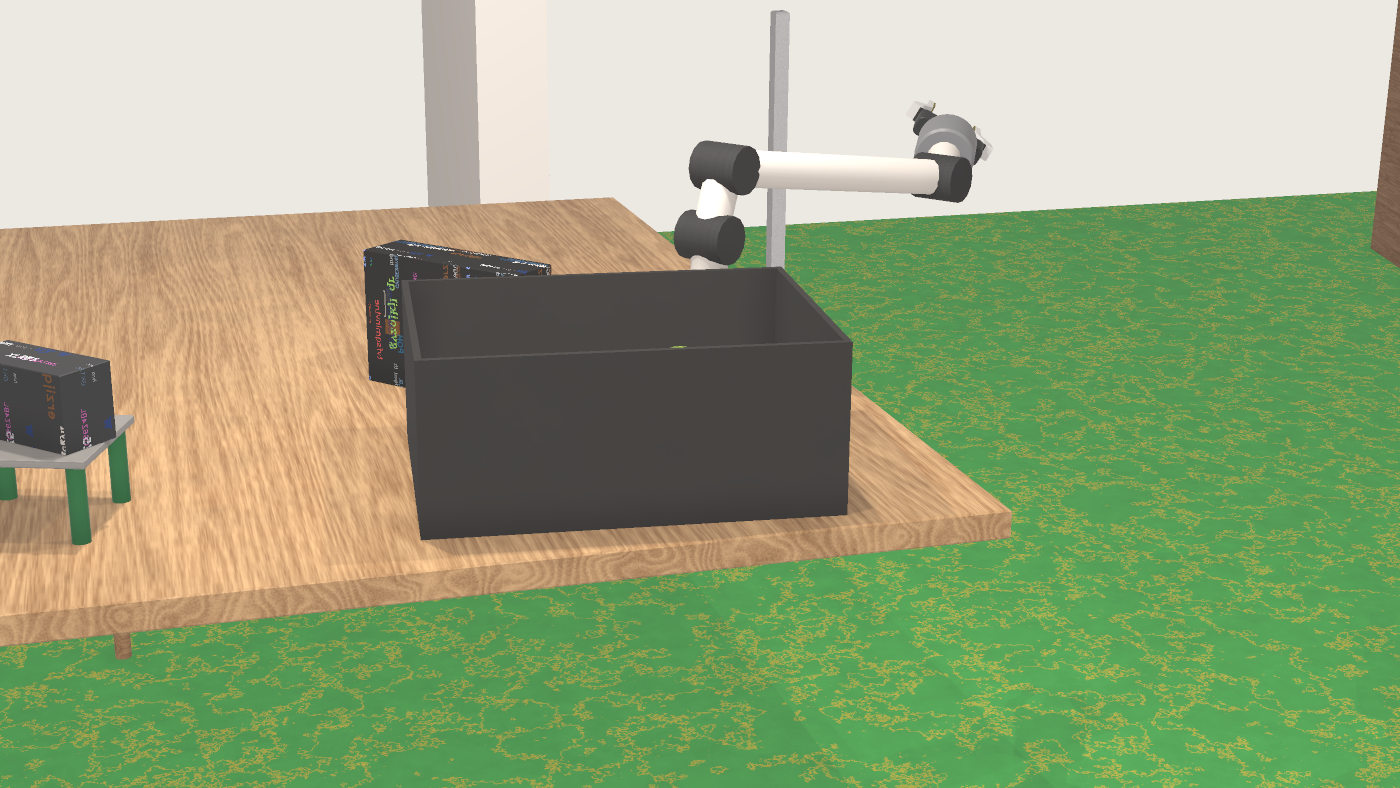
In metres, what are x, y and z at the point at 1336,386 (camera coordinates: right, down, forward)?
(1.631, -0.019, 5.019)

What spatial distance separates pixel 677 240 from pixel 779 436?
14.40 inches

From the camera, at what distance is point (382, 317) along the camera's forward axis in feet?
7.290

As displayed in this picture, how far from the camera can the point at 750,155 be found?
2.093 meters

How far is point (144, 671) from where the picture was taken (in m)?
3.356

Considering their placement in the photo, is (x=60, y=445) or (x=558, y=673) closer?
(x=60, y=445)

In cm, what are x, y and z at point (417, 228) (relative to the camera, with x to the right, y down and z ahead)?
(-43.8, -25.6, 303.3)

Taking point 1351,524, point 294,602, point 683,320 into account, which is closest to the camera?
point 294,602

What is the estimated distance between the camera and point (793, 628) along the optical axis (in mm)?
3549

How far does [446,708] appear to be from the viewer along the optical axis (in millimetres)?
3231

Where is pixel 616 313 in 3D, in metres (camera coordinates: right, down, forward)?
(-0.088, -0.085, 2.058)

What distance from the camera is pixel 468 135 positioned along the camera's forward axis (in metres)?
3.589

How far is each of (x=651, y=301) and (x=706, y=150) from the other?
0.580 ft

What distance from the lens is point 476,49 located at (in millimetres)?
3444

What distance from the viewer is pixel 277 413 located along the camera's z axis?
2137 millimetres

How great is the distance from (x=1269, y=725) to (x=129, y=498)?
2029 mm

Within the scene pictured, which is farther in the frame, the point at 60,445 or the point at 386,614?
the point at 386,614

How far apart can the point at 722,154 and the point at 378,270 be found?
0.422 meters

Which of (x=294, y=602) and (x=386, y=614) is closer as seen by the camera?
(x=294, y=602)

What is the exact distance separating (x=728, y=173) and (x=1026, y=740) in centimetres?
141.3

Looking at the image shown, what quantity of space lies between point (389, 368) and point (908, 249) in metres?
4.388

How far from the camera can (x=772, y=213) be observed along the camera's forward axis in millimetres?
4608

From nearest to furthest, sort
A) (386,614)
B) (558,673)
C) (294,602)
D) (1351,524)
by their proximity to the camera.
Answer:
(294,602) < (558,673) < (386,614) < (1351,524)
